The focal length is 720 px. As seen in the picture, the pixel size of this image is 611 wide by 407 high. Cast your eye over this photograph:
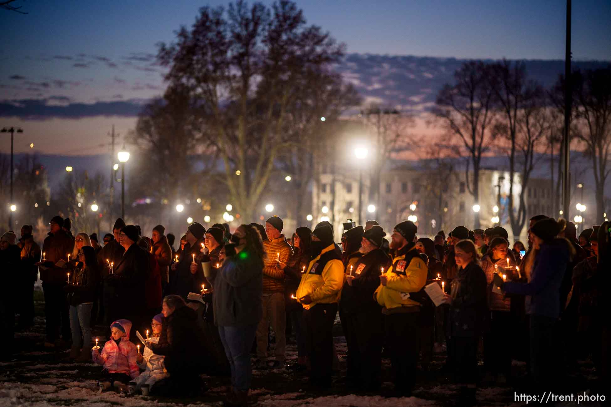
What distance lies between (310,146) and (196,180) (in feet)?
21.3

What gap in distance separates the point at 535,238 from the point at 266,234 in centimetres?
490

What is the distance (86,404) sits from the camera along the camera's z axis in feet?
27.8

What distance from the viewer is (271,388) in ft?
30.9

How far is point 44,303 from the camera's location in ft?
66.5

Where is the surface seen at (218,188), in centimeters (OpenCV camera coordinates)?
(-726, -124, 6038)

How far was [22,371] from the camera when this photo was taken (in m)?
10.5

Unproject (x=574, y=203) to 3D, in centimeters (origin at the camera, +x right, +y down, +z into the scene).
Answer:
(2722, 2, 7312)

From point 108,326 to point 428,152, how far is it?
49729 mm

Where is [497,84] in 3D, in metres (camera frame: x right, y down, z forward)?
(11.87, -7.38, 44.69)

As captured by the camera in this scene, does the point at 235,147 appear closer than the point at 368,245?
No

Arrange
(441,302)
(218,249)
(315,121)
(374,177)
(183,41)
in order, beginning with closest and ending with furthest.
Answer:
(441,302), (218,249), (183,41), (315,121), (374,177)

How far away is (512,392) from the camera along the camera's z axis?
9.06m

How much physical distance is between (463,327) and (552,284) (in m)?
1.10

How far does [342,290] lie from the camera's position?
9.67 metres

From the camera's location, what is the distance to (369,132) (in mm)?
54844

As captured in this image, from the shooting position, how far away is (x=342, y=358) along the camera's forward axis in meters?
11.7

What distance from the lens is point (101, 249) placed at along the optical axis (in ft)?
43.9

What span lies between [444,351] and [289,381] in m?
4.09

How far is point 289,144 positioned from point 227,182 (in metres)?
3.92

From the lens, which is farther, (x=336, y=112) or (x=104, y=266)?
(x=336, y=112)

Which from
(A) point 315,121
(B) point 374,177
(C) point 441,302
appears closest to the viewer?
(C) point 441,302

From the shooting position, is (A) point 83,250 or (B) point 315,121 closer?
(A) point 83,250
